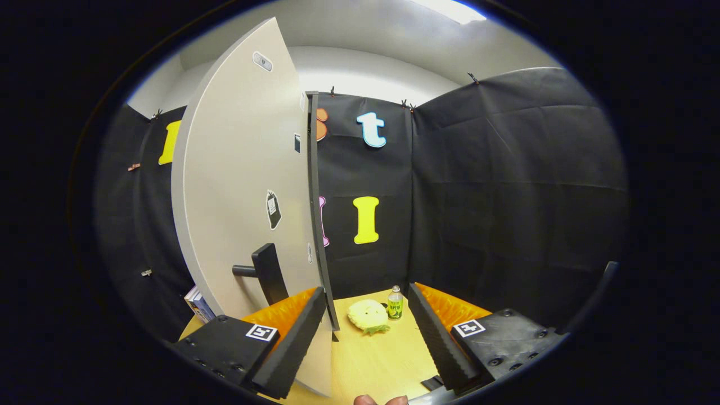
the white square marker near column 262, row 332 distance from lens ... 2.3 inches
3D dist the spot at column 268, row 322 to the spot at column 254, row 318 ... 0.4 inches
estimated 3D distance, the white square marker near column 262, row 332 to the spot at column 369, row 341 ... 28.2 inches
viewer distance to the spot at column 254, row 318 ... 3.0 inches
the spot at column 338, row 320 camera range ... 27.5 inches
